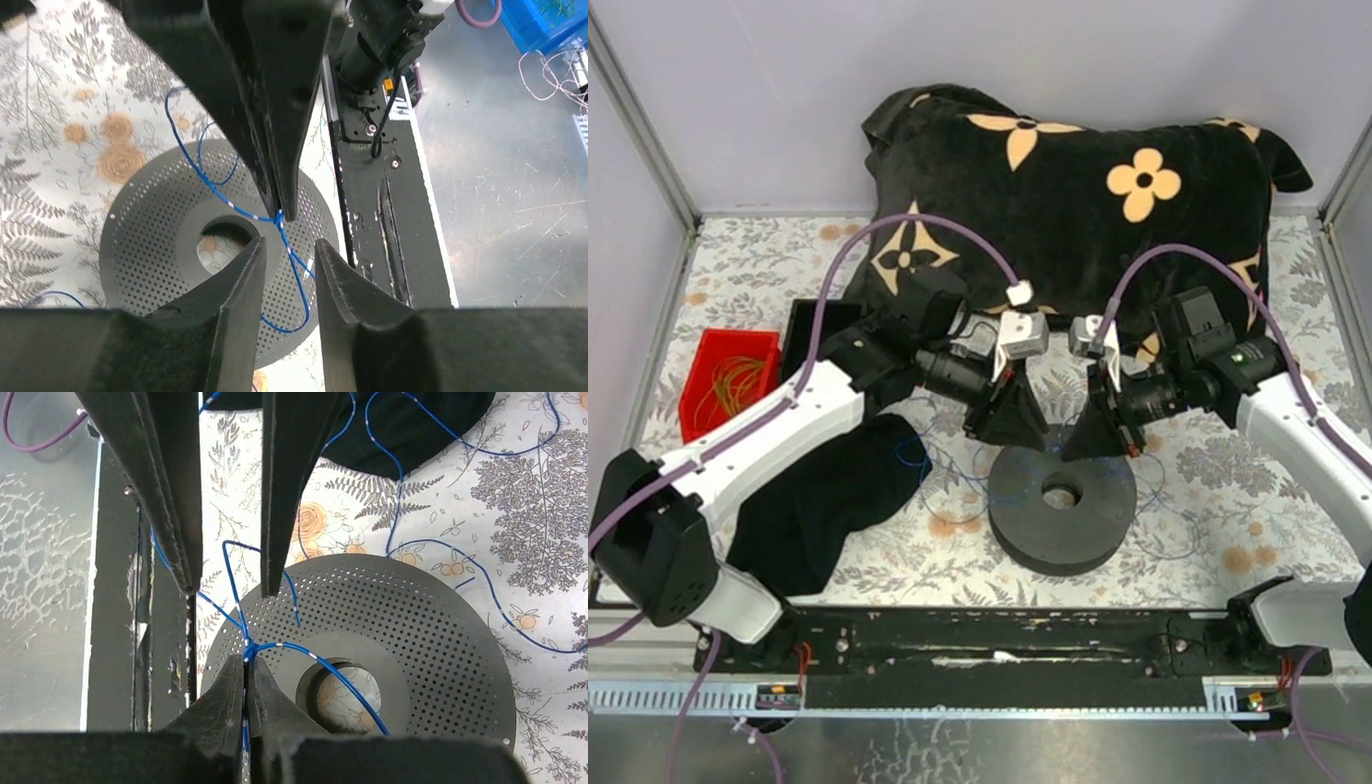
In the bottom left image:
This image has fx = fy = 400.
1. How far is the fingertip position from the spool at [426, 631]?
Looks like 5.9 in.
